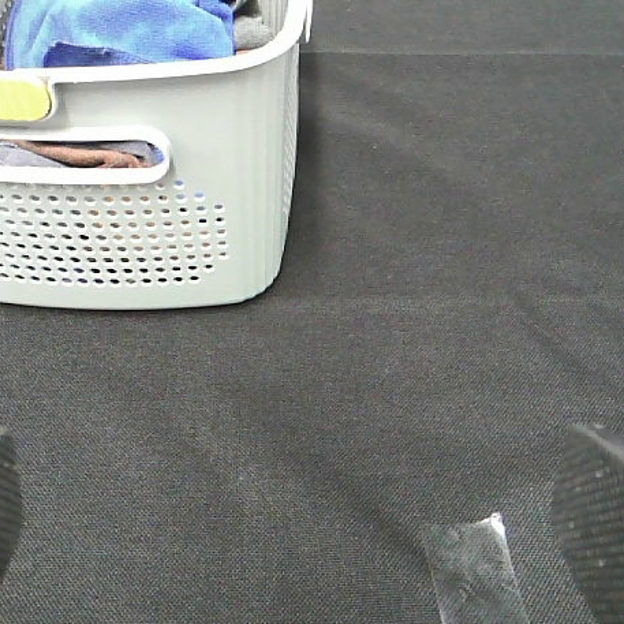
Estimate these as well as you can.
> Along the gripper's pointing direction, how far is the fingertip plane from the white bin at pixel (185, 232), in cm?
For the fingertips to be even with the white bin at pixel (185, 232), the arm must advance 28.9 centimetres.
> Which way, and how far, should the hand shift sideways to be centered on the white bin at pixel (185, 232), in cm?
The side offset from the fingertips to the white bin at pixel (185, 232) works out to 5.8 centimetres to the left.
